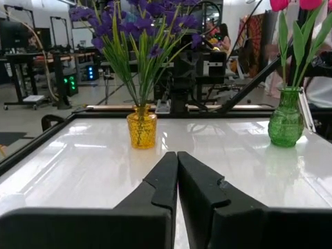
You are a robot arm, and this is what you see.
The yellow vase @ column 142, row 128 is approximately 66 mm in width.
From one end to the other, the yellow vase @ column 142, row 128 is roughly 101 mm.
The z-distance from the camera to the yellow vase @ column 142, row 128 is 527 mm.
